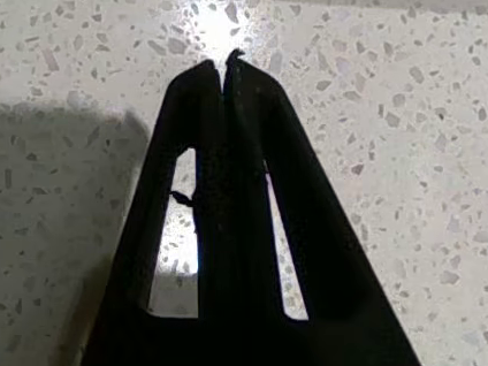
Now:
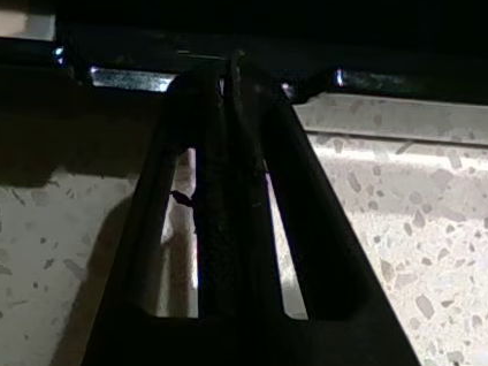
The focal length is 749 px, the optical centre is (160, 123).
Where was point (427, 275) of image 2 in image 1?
[419, 53]
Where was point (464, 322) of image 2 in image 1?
[447, 86]
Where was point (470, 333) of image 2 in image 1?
[451, 94]
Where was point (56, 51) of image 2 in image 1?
out of view
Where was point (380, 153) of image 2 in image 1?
out of view
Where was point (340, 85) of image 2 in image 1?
out of view
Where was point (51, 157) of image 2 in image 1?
out of view
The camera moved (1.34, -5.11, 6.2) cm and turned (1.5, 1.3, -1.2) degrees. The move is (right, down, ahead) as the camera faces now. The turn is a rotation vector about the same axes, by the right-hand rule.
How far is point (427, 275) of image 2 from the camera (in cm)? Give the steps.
Match in image 1: (419, 53)
Lens distortion: small
Without the rotation = (419, 53) rotated by (-1.5, -1.3, 1.2) degrees = (401, 78)
Parallax in y = 78 − 275 = -197 px
Pixels from centre = 78 − 123 = -45 px
Depth = (focal length × move down − pixels from centre × move ahead) ÷ parallax = (749 × (-5.11) − (-45) × 6.2) ÷ (-197) = (-3827.39 − (-279)) ÷ (-197) = -3548.39 ÷ (-197) = 18.0 cm
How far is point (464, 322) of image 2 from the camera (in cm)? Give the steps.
Match in image 1: (447, 86)
Lens distortion: small
Without the rotation = (447, 86) rotated by (-1.5, -1.3, 1.2) degrees = (428, 112)
Parallax in y = 112 − 322 = -210 px
Pixels from centre = 112 − 123 = -11 px
Depth = (focal length × move down − pixels from centre × move ahead) ÷ parallax = (749 × (-5.11) − (-11) × 6.2) ÷ (-210) = (-3827.39 − (-68.2)) ÷ (-210) = -3759.19 ÷ (-210) = 17.9 cm
